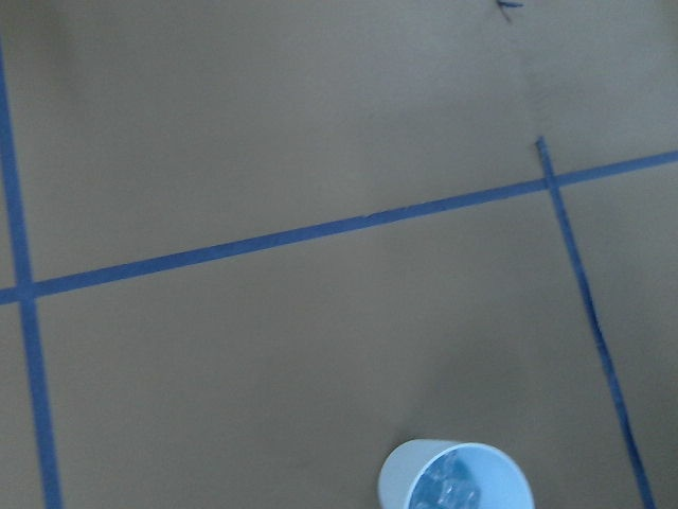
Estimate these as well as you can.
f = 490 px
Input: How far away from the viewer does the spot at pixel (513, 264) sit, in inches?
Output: 15.5in.
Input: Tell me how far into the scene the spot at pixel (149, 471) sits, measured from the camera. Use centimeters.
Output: 31.4cm.
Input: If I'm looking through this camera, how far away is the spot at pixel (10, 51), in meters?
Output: 0.342m.
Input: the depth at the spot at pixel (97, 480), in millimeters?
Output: 307mm.
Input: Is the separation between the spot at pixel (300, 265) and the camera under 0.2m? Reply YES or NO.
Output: NO.
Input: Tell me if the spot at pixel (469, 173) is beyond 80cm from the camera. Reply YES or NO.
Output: NO.
